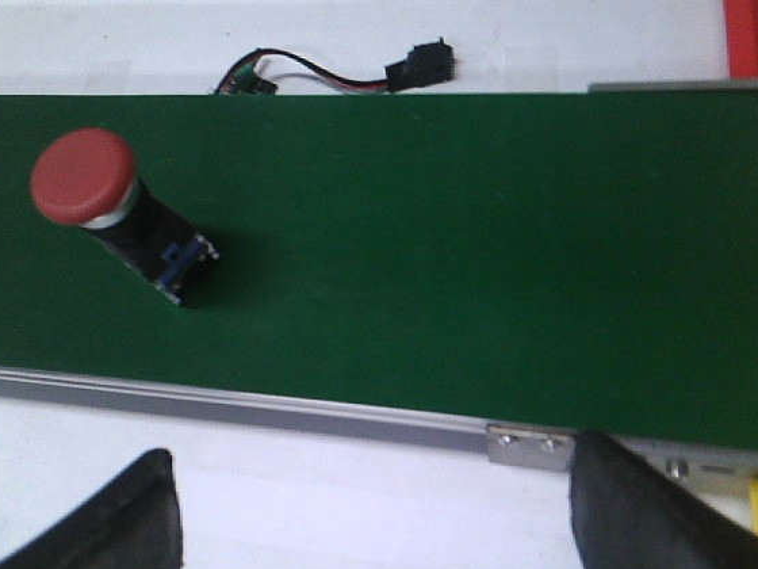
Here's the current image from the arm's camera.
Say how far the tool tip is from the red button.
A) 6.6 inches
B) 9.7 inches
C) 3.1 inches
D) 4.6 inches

A)

